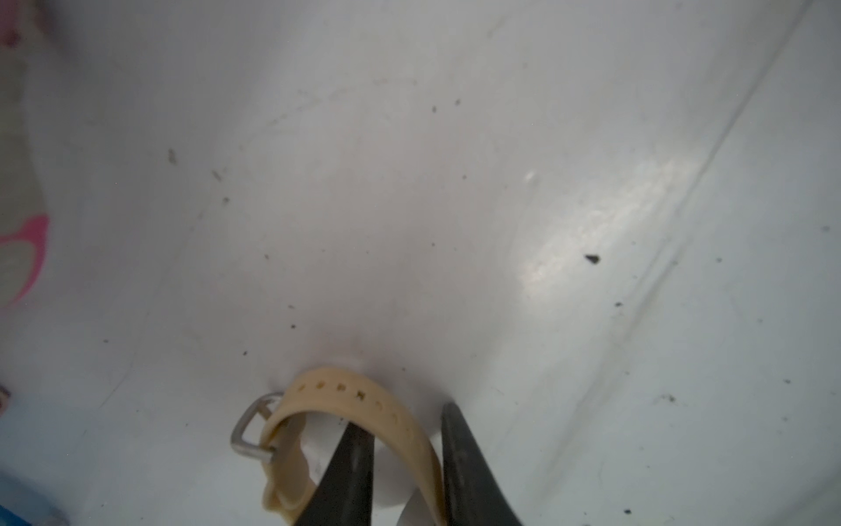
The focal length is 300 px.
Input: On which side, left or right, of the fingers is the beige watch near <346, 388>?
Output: Left
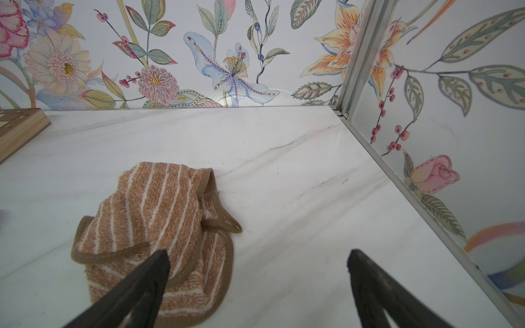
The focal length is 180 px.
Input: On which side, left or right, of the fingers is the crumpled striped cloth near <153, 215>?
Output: Left
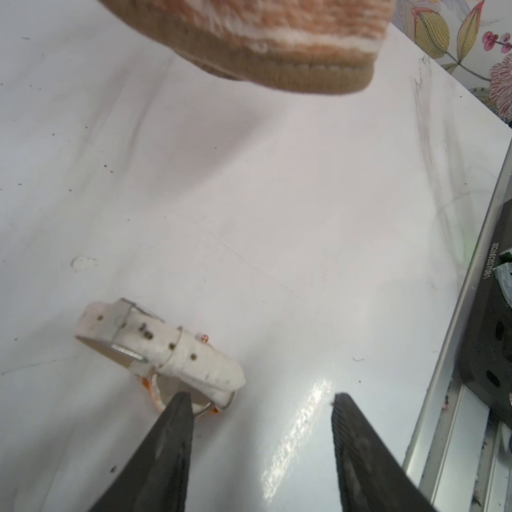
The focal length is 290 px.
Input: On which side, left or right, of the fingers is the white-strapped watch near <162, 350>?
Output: Left
